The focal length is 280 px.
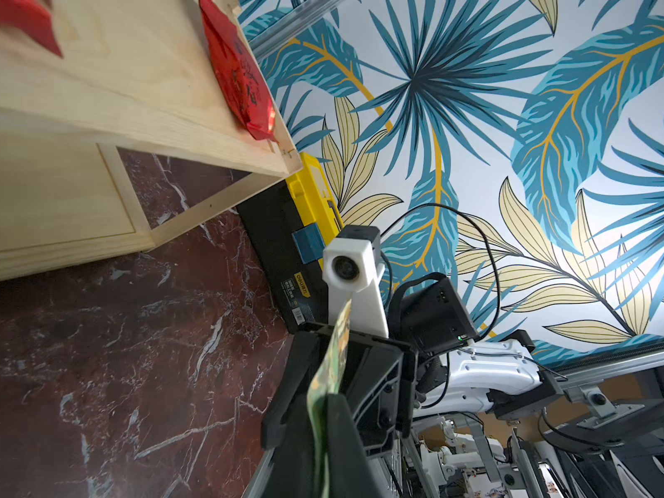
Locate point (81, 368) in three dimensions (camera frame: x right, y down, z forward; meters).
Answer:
(-0.228, 0.102, 0.242)

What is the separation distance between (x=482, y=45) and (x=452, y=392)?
2.285 feet

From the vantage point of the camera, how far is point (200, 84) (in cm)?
18.6

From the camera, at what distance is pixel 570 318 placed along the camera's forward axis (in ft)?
2.31

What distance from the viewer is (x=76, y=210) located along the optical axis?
0.863ft

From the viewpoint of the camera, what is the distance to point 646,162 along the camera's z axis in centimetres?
62.5

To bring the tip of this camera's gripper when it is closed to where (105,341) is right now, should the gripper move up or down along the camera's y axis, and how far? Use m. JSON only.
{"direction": "down", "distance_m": 0.036}

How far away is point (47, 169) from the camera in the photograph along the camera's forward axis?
252 mm

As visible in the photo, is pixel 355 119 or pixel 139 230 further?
pixel 355 119

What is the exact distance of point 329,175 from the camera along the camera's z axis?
30.09 inches

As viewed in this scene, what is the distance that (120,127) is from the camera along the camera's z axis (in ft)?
0.35

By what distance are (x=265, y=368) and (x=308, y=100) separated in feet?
2.06

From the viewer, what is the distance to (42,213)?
0.24 meters

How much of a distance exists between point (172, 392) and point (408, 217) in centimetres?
61.8

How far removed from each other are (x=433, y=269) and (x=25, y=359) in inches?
29.19

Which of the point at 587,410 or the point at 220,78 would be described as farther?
the point at 587,410

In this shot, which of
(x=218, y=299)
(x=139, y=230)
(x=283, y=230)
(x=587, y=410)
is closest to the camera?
(x=139, y=230)

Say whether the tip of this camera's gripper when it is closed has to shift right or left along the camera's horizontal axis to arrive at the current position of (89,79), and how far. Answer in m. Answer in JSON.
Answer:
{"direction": "left", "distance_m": 0.089}

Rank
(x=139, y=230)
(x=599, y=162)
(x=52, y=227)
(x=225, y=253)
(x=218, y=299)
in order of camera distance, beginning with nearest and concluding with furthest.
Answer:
(x=52, y=227) < (x=139, y=230) < (x=218, y=299) < (x=225, y=253) < (x=599, y=162)

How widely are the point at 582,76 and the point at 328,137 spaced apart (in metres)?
0.57

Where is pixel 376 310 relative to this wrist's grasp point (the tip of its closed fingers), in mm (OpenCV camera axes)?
(39, -6, 123)

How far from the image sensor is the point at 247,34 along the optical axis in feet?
2.27

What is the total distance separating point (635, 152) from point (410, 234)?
1.583 ft

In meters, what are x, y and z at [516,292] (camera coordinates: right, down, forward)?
(0.458, 0.101, 0.719)

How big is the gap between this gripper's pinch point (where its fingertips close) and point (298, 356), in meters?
0.11

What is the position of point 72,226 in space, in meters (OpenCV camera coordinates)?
(-0.250, -0.020, 0.255)
